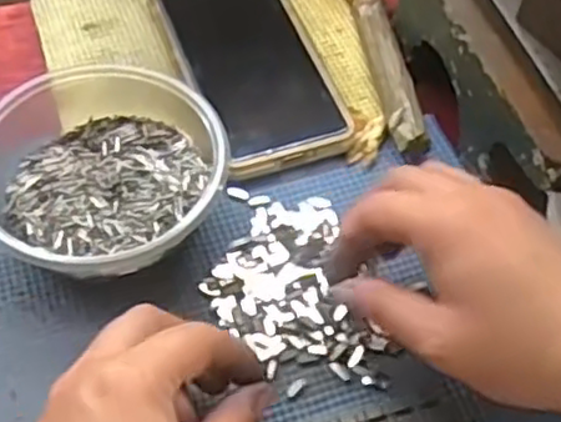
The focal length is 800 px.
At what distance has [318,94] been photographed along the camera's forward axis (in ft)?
1.432

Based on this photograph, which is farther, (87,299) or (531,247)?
(87,299)

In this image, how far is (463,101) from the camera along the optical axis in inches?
16.16

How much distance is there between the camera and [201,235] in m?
0.393

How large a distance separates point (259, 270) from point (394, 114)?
111 millimetres

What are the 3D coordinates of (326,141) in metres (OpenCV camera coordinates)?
(0.024, -0.036, 0.420)

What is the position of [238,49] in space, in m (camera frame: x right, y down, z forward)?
(-0.024, -0.091, 0.457)

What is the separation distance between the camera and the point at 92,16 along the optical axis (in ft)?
1.604

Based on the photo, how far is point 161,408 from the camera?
26.6cm

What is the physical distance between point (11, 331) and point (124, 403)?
0.126 meters

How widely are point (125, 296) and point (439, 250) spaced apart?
157 mm

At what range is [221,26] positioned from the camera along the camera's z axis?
46.6 centimetres

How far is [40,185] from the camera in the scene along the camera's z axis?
15.18 inches

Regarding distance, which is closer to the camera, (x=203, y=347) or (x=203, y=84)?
(x=203, y=347)

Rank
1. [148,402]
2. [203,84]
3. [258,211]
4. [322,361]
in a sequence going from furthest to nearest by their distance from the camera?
[203,84] → [258,211] → [322,361] → [148,402]

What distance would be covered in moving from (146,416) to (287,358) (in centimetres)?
10.5

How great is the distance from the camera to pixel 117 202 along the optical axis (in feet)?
1.229

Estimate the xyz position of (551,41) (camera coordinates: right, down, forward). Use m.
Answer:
(0.119, -0.074, 0.357)

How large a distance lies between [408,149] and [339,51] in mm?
93

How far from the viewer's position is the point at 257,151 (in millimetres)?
415

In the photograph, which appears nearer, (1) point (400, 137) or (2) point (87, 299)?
(2) point (87, 299)

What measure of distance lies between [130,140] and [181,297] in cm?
8.6

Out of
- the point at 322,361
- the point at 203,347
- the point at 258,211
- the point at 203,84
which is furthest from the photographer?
the point at 203,84
